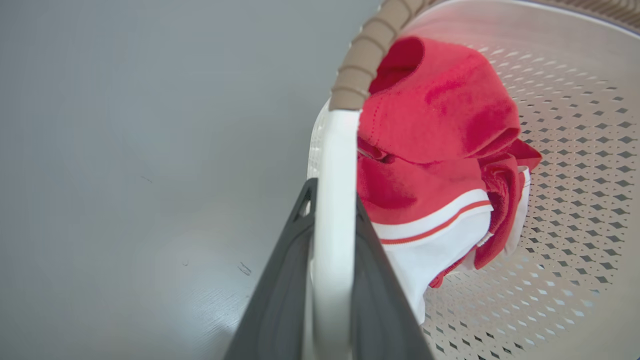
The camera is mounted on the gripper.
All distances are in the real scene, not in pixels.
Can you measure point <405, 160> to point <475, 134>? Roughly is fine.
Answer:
45 millimetres.
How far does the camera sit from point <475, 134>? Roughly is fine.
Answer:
138 millimetres.
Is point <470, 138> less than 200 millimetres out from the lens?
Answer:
Yes.
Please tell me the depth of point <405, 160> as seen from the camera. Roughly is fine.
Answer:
134 millimetres.
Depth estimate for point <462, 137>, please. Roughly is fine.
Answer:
139 millimetres.
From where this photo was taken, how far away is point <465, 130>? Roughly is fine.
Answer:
138 millimetres.
